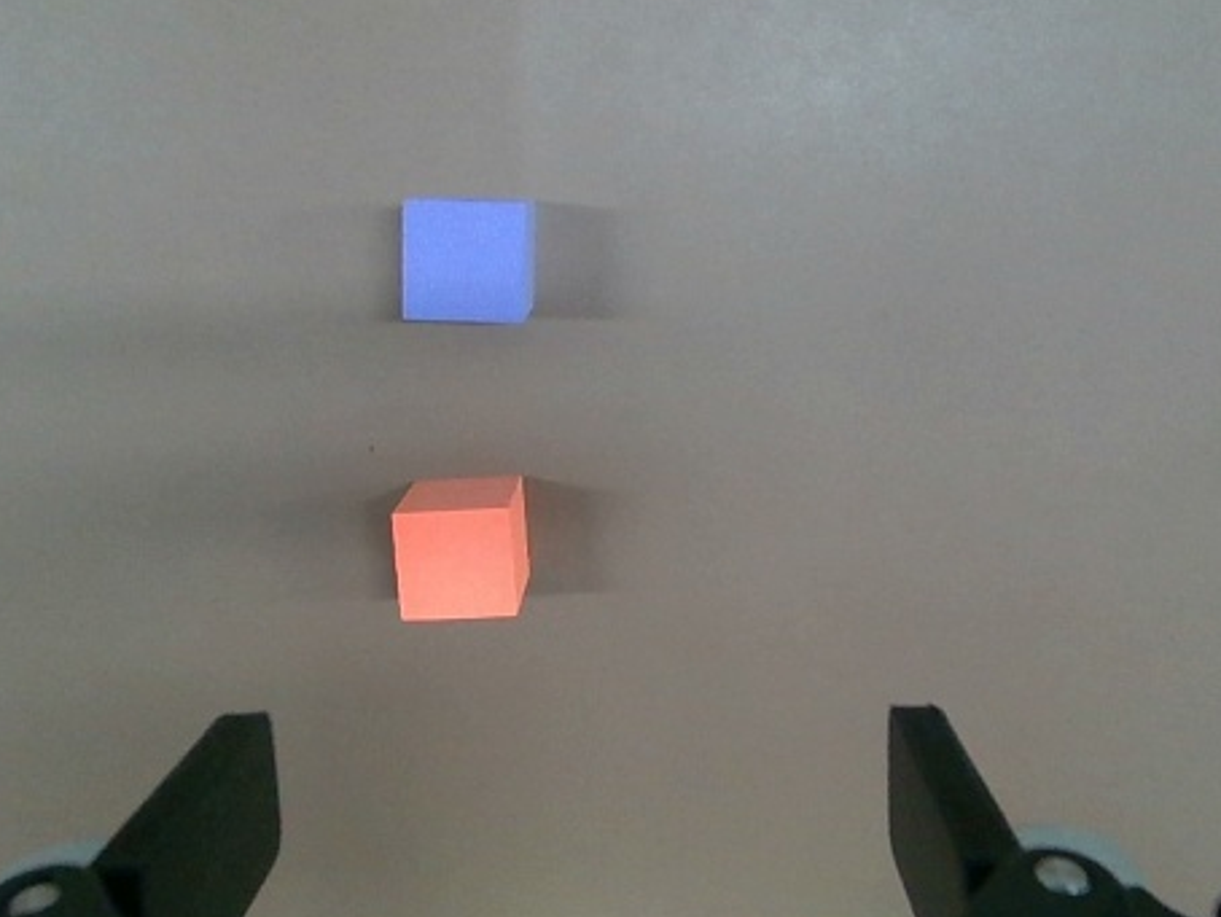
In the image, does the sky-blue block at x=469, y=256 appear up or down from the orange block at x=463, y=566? up
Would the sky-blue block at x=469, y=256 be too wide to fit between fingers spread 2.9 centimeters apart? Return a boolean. True
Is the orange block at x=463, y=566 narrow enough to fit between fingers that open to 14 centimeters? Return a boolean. True
